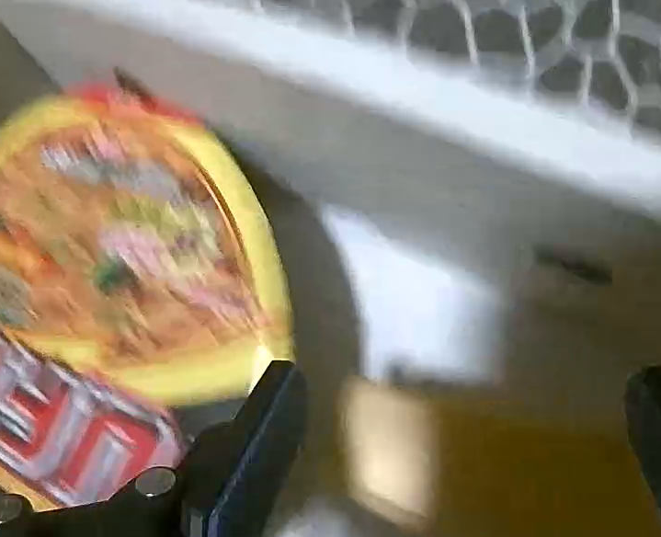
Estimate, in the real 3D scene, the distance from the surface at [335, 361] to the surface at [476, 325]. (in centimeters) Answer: Roughly 4.9 centimeters in a straight line.
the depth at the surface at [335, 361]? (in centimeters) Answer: Approximately 19.0 centimeters.
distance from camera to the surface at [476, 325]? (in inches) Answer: Somewhere near 7.1 inches.
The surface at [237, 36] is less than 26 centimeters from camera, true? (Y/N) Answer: Y
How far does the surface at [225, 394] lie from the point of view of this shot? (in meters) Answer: Its depth is about 0.143 meters.
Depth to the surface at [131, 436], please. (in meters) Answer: About 0.147 meters from the camera.
